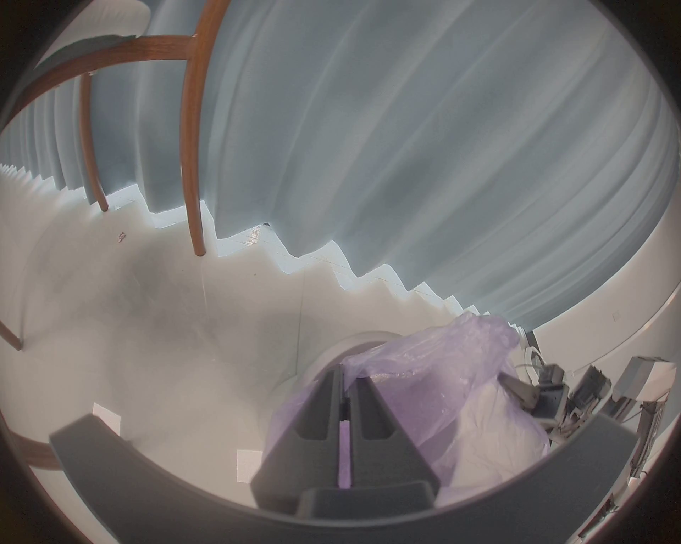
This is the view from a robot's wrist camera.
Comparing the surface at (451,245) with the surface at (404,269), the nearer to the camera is the surface at (451,245).
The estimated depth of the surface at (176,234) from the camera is 13.5 inches.
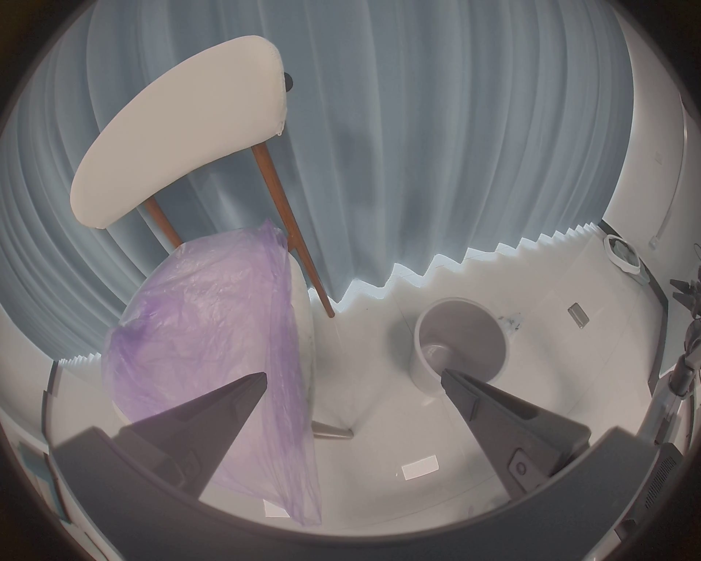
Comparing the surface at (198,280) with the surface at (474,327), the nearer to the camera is the surface at (198,280).
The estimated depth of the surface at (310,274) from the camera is 21.2 inches.
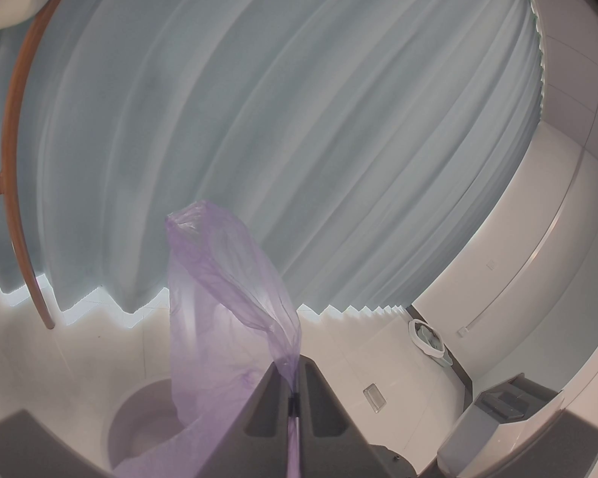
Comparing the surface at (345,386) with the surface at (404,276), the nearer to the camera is the surface at (345,386).
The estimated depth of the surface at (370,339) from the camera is 39.8 inches.
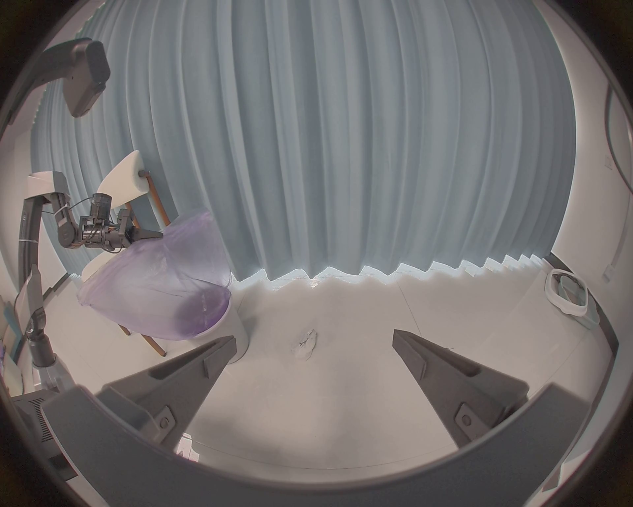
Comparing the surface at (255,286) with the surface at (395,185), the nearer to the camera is the surface at (395,185).
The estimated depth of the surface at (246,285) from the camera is 32.3 inches.
